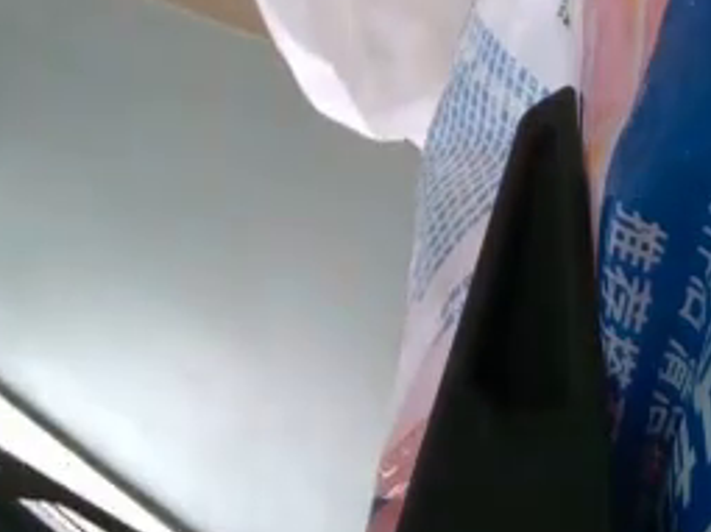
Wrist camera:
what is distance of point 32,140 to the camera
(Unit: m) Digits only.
2.078
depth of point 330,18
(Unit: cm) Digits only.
28.8
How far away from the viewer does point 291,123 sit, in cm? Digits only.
155.4
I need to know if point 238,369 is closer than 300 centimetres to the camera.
Yep
